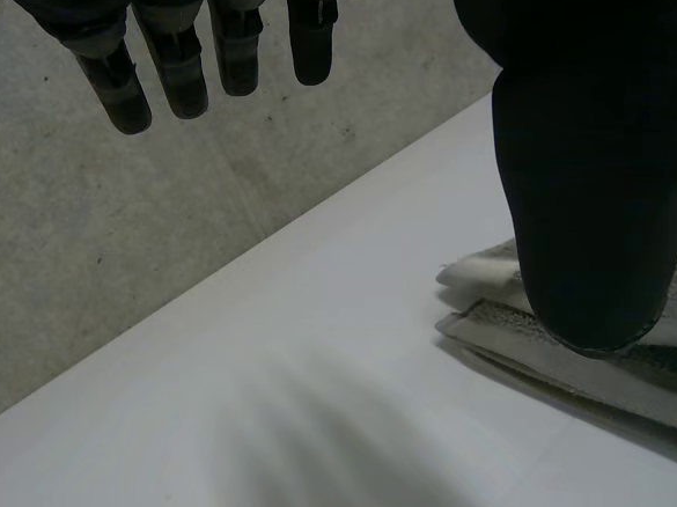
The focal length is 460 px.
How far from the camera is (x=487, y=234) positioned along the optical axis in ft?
1.350

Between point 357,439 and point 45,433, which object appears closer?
point 357,439

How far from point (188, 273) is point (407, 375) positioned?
0.448 metres

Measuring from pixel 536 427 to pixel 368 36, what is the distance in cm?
68.4

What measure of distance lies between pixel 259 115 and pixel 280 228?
0.174 meters

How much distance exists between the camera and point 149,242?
62.2 cm

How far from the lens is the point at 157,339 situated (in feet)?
1.776

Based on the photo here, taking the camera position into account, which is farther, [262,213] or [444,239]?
[262,213]

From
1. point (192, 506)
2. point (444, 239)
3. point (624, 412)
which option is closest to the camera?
point (624, 412)

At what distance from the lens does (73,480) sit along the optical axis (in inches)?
13.93

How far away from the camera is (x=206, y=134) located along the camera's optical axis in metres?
0.640

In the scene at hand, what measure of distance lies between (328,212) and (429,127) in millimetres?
291

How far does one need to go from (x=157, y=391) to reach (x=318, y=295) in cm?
17.8

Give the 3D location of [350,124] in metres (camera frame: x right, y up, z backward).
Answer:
(0.019, 0.213, -0.750)

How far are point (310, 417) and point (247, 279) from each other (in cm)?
30.8

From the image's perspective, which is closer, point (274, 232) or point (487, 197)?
point (487, 197)

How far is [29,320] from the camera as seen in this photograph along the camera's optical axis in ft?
1.849

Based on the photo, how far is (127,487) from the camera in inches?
12.51

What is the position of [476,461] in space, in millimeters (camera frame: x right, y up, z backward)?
(67, -101, -221)

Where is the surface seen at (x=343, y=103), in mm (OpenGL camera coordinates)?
(7, 243, -738)

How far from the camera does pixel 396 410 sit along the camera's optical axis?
273 mm

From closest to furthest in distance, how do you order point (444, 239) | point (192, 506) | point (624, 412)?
point (624, 412) < point (192, 506) < point (444, 239)

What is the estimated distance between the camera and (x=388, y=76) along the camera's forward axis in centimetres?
77.2
